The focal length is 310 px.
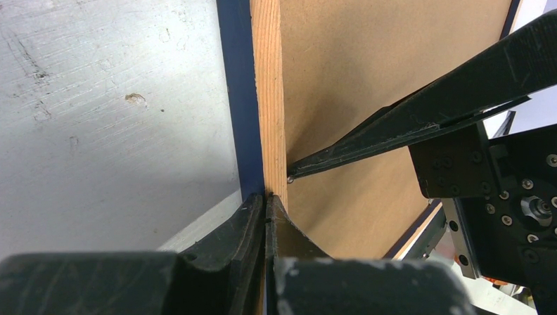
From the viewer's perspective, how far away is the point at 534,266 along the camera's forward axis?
12.9 centimetres

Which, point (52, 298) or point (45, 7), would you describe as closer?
point (52, 298)

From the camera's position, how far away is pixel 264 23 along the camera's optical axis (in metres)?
0.111

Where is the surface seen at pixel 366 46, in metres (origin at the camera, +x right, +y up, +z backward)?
(0.053, 0.068, -0.187)

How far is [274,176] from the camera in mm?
144

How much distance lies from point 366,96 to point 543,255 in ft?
0.414

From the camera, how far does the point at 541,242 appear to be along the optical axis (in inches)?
5.13

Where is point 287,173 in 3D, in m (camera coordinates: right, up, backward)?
(0.005, -0.008, -0.161)

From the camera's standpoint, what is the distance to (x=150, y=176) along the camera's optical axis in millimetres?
120

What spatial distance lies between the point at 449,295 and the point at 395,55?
216 millimetres

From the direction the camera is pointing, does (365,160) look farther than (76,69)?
Yes

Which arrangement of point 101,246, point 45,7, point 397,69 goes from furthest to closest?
point 397,69, point 101,246, point 45,7

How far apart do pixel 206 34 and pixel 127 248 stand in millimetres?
91

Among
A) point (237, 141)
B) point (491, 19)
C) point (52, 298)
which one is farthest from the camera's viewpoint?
point (491, 19)

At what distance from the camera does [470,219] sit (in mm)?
171

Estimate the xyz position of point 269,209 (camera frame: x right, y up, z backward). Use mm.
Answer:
(-3, -21, -120)

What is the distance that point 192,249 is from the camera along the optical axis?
0.265 feet

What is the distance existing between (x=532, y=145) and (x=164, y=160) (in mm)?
159

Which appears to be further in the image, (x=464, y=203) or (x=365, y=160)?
(x=365, y=160)

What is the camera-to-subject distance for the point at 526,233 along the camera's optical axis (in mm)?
142

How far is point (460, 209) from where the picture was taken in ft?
0.564

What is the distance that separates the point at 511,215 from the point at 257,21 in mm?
149

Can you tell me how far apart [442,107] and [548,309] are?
97 mm
